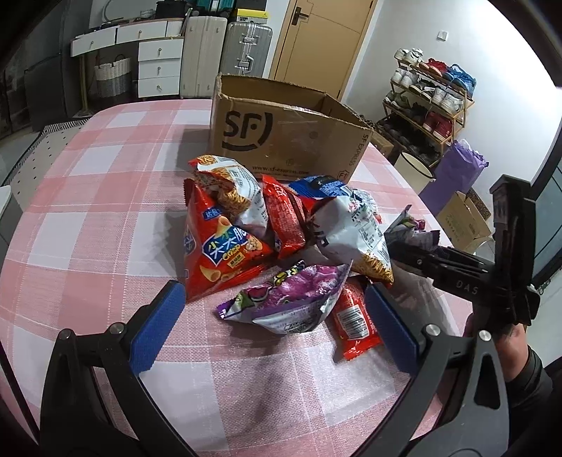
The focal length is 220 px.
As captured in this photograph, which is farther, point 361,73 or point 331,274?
point 361,73

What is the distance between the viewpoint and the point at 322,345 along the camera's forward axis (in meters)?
0.161

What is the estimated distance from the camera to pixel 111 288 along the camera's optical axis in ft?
0.472

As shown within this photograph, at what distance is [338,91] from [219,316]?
111.08 inches

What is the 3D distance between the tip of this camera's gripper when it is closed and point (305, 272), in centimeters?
2.8

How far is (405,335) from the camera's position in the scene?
6.5 cm

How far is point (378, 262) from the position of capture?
0.160 meters

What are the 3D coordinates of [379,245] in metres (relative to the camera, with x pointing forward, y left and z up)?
(0.166, -0.086, -0.018)

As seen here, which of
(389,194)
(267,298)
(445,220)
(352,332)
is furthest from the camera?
(445,220)

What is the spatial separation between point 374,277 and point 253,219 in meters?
0.112

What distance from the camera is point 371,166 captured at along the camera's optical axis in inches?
16.29

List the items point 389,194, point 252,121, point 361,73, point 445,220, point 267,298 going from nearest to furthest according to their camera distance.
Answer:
1. point 267,298
2. point 252,121
3. point 389,194
4. point 445,220
5. point 361,73

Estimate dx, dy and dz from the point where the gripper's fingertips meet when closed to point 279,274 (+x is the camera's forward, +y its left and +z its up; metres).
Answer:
(0.032, -0.003, -0.004)

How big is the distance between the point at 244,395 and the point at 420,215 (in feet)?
1.295

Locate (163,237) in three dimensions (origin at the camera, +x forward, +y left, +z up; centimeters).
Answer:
(19.3, 10.9, -1.5)

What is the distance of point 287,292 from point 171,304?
0.071 m

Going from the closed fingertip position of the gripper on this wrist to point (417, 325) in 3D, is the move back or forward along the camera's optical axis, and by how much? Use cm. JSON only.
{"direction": "back", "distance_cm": 6.4}

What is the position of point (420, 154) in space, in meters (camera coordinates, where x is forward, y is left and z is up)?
(1.330, -1.095, 0.520)

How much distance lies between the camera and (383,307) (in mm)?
87

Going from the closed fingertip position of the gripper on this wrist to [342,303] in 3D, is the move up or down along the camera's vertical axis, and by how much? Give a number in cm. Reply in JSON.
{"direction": "down", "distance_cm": 3.2}

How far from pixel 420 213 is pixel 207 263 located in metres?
0.384

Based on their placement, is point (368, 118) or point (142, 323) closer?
point (142, 323)

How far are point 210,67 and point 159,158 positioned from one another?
1493mm

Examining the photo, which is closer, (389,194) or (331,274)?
(331,274)

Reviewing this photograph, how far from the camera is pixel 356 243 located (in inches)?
6.33

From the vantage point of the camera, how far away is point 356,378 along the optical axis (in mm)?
143

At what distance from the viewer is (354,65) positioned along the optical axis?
6.532 ft
